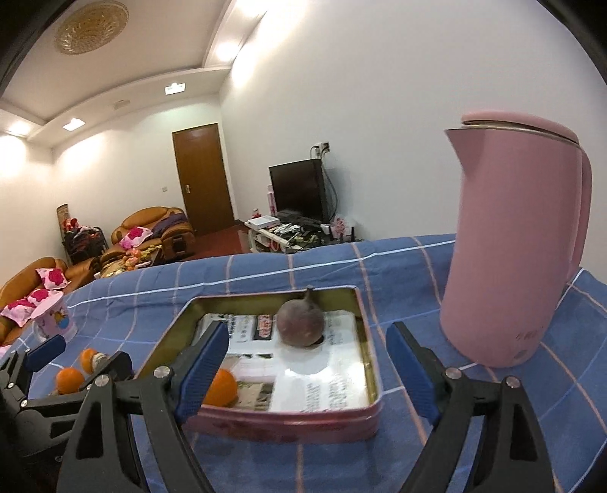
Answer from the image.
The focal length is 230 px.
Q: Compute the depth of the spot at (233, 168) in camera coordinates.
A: 12.3 feet.
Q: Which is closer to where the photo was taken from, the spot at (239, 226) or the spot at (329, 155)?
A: The spot at (329, 155).
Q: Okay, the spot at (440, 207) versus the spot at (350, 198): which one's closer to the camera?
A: The spot at (440, 207).
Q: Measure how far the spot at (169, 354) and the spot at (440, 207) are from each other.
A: 3.6 feet.
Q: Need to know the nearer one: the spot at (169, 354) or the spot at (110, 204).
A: The spot at (169, 354).
